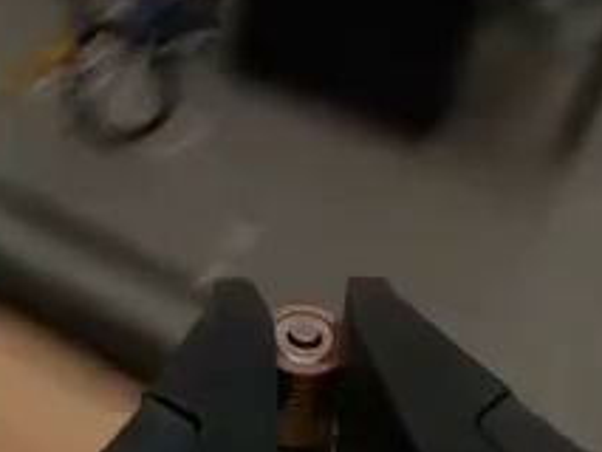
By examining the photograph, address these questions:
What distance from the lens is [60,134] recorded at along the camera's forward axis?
2109mm

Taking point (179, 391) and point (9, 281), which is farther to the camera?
point (9, 281)

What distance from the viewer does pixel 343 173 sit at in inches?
89.14

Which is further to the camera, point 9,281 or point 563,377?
point 563,377

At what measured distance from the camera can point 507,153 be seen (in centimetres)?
254.7

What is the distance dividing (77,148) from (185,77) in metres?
0.506

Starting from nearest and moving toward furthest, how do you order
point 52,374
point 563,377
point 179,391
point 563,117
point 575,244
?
point 179,391, point 52,374, point 563,377, point 575,244, point 563,117

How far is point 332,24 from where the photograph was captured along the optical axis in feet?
7.971

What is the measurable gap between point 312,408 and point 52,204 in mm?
1864

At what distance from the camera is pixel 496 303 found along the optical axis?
197.0cm

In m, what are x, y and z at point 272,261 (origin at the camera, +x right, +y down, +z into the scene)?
(-0.064, 0.070, 1.902)

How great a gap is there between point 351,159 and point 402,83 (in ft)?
0.906

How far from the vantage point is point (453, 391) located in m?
0.077

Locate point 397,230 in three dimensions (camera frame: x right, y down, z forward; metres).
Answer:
(0.207, 0.006, 2.115)

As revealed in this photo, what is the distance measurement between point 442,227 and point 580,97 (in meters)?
0.756

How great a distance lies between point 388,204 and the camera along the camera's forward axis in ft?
7.221

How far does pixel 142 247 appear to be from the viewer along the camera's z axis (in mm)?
1842

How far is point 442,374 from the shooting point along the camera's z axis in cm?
8.1

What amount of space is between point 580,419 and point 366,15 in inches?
45.30

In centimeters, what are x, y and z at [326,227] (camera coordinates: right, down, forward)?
(4.9, 0.1, 206.0)

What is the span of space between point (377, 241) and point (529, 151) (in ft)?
2.453

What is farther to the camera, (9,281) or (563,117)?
(563,117)

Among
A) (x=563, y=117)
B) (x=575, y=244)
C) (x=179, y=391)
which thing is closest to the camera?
(x=179, y=391)
